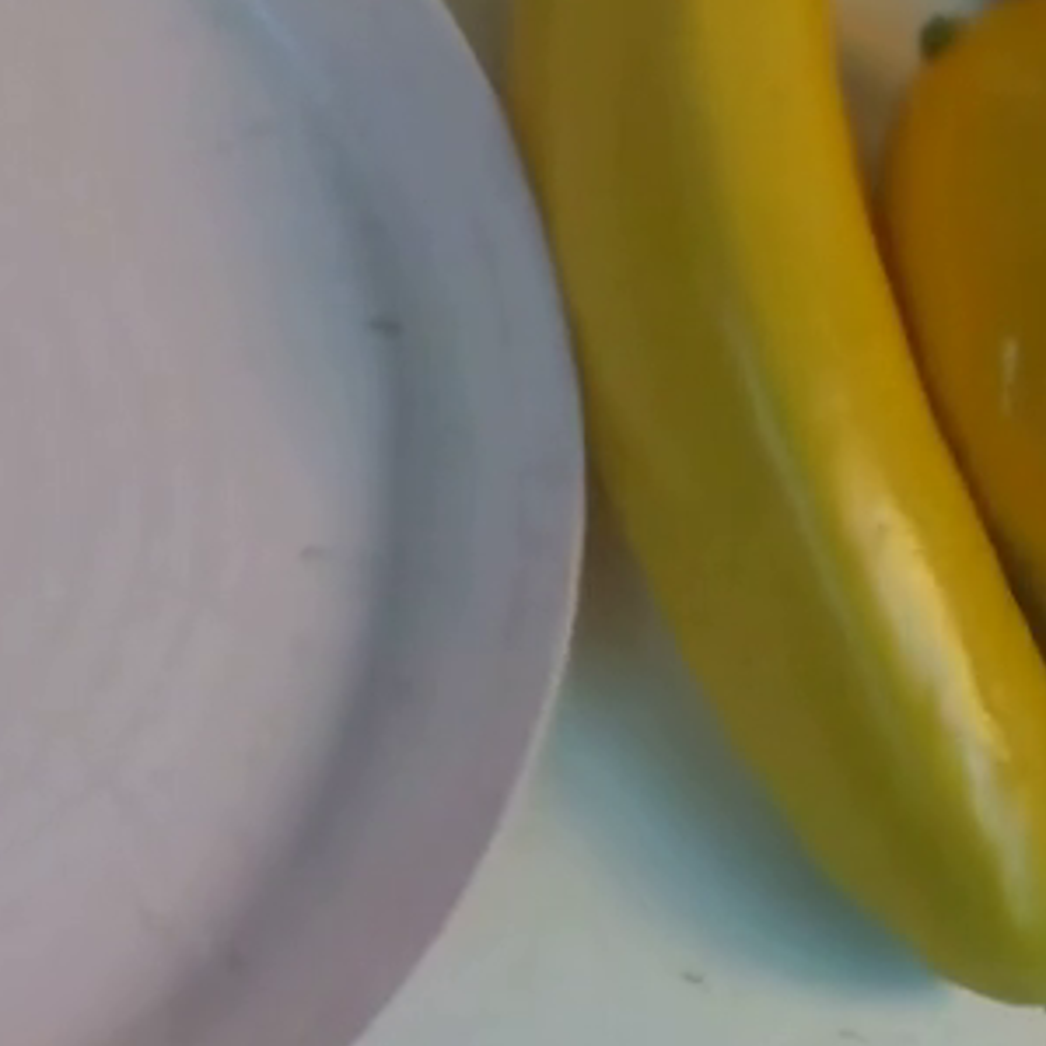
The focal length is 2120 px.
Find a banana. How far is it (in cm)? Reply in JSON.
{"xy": [778, 467], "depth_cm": 24.2}
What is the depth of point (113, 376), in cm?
25.3
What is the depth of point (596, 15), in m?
0.248
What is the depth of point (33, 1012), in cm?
24.4
